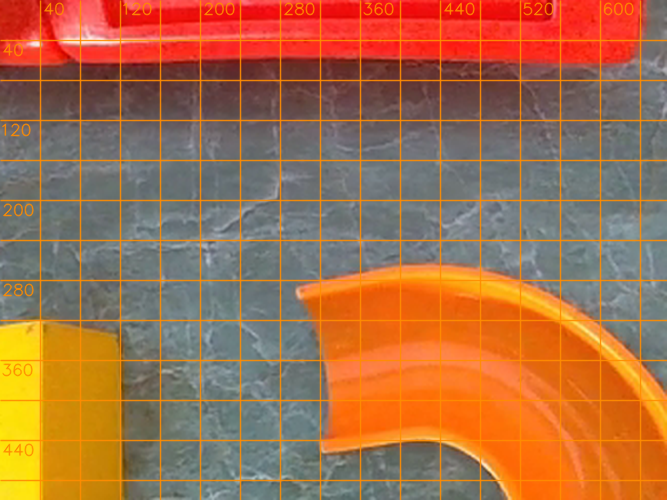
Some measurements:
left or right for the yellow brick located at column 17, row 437 For the yellow brick located at column 17, row 437, it's left.
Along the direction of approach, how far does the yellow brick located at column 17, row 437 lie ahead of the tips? About 4.5 cm along the axis.
